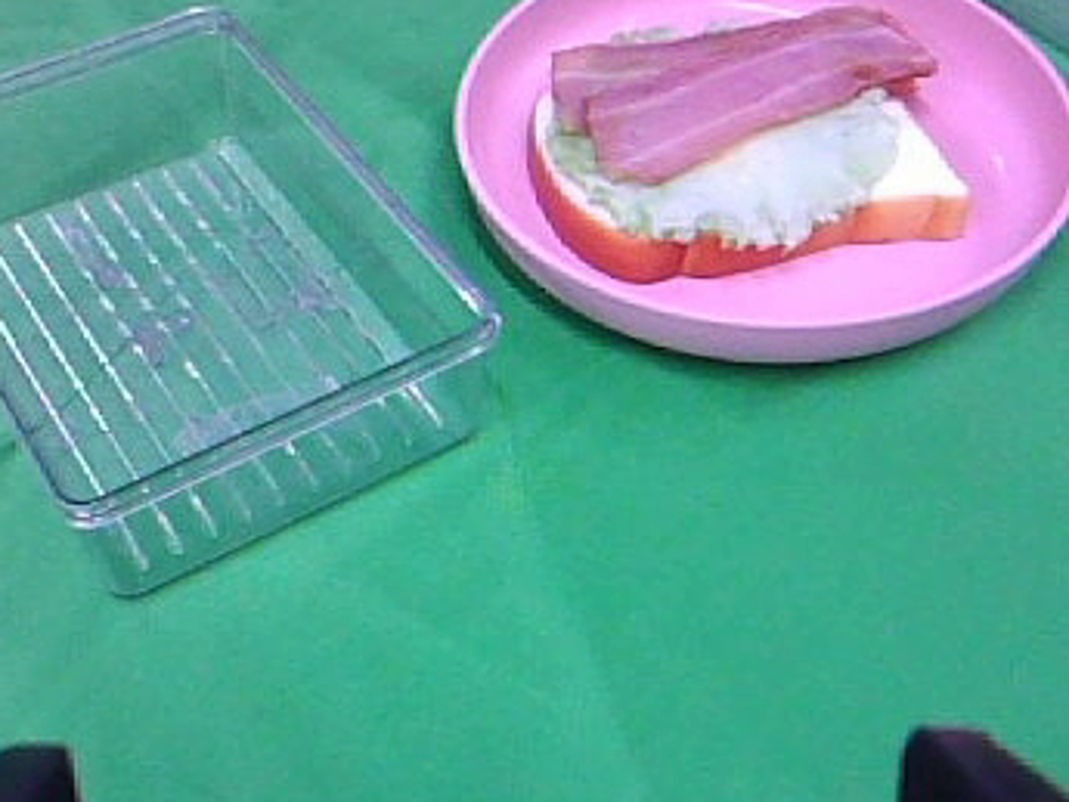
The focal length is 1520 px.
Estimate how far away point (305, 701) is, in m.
0.413
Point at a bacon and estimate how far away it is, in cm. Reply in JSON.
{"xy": [661, 106], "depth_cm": 52.1}
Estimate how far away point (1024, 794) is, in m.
0.104
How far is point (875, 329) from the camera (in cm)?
46.6
